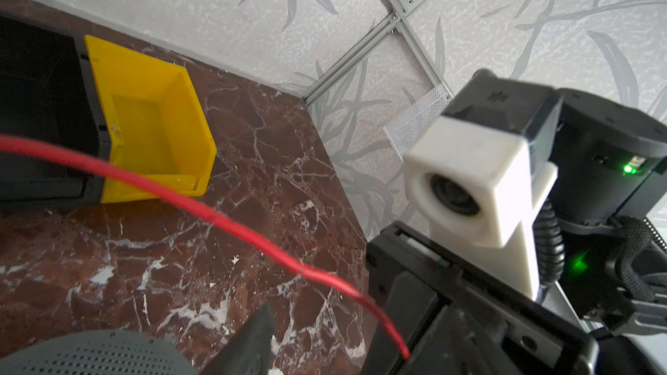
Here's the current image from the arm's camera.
How far past the fingertips, in the pointing direction, is the dark grey perforated spool located at <101, 373> in millimetres? Digits only.
Answer:
69
Give the two-axis move, ignoring depth, that centers the gripper on the dark grey perforated spool located at <101, 373>. I need it in millimetres. Digits only. Use signs: + is left and up.
Answer:
197, -145
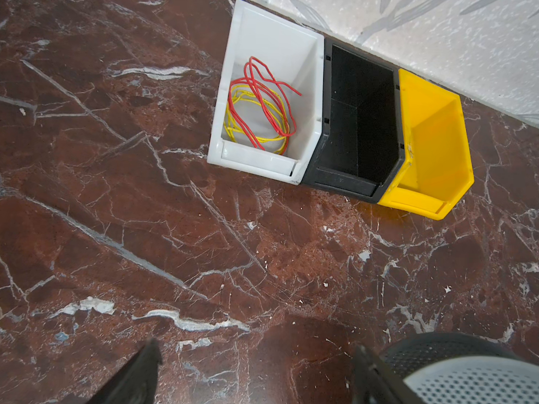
How far past the fingertips, in the pointing direction, is the black bin located at <357, 160> in millimetres? Digits only.
Answer:
325
Give the two-axis move, ignoring depth, that centers the gripper on the white plastic bin located at <264, 37>. I need it in millimetres. Digits only. Count left and up as positive.
Answer:
-18, 142
